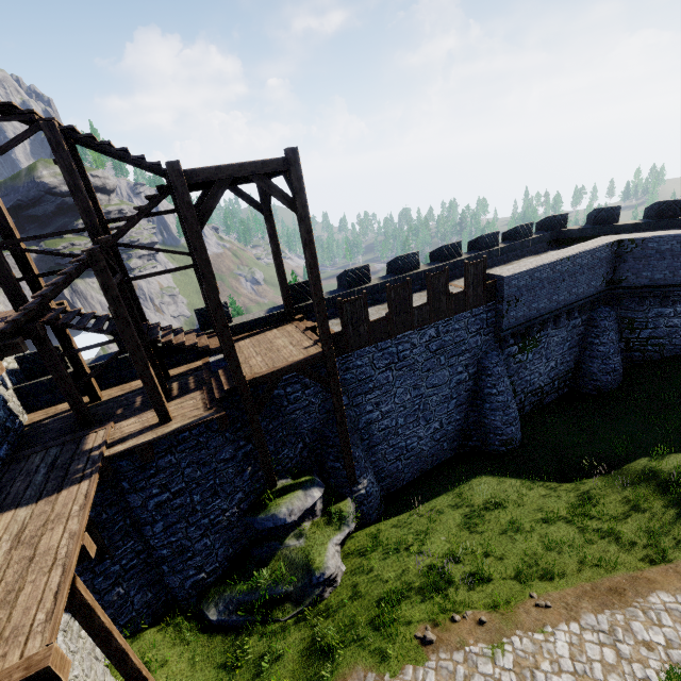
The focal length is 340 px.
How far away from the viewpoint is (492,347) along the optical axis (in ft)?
54.9

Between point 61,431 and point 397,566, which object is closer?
point 61,431

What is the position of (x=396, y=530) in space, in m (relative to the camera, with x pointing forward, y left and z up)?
(13.58, -2.23, -7.57)

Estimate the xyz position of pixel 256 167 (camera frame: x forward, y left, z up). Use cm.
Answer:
(872, 214, 443)

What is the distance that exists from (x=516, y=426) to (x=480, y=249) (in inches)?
392

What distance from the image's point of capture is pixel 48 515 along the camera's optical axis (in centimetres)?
743

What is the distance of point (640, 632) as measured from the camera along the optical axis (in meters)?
8.48

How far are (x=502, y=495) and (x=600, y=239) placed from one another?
14085 mm

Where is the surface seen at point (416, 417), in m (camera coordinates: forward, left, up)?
(15.94, -3.56, -3.61)

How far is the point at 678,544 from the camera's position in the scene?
10.9 meters

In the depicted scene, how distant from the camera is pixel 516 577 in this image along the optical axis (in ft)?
35.8

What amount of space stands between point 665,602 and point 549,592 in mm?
2695

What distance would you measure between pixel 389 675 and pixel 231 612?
517 centimetres

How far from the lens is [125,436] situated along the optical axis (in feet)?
32.3

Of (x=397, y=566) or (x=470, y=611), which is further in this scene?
(x=397, y=566)

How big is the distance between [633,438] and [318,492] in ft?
48.1

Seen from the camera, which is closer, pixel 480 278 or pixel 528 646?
pixel 528 646

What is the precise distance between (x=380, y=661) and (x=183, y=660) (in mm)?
5725

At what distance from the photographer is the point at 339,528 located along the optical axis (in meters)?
12.6

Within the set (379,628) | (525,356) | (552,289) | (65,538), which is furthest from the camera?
(525,356)

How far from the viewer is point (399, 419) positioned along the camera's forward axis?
1549cm

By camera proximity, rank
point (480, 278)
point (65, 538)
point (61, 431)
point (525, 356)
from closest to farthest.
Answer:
point (65, 538), point (61, 431), point (480, 278), point (525, 356)

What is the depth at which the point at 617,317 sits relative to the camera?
64.3 ft
